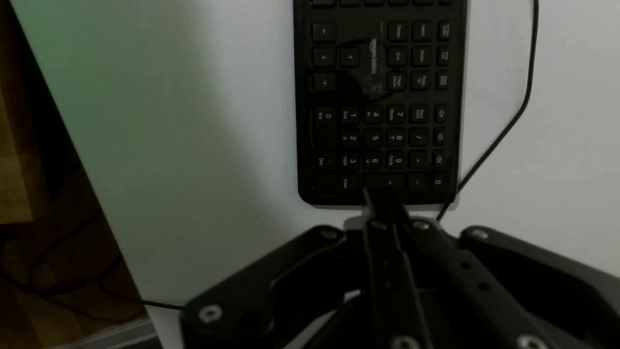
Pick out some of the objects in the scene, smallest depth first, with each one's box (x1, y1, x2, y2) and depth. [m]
1. black keyboard: [294, 0, 467, 205]; 0.287 m
2. wooden furniture: [0, 0, 48, 224]; 0.301 m

